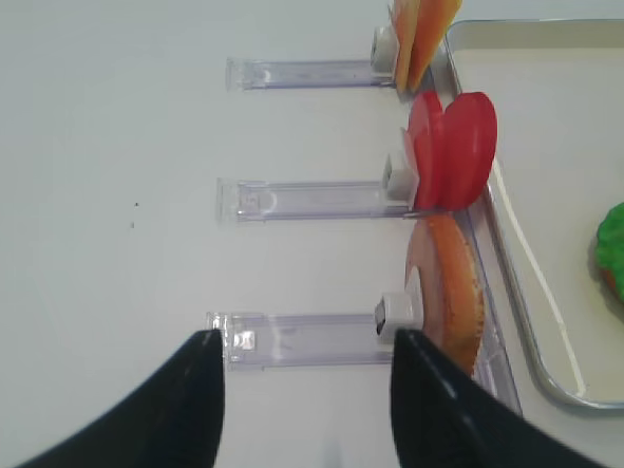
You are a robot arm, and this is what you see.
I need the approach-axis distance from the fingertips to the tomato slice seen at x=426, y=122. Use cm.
24.3
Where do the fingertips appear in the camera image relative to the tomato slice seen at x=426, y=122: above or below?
below
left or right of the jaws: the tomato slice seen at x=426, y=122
right
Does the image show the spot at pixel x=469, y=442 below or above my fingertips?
below
